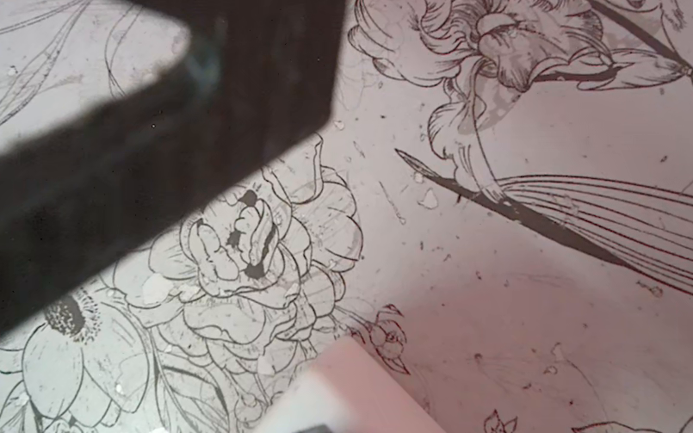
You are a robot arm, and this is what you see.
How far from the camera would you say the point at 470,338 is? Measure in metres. 0.235m.
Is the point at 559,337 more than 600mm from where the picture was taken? No.
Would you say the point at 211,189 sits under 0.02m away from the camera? No.
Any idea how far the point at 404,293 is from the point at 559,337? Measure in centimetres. 6.0cm.
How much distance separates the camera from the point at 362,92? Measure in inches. 9.8in.
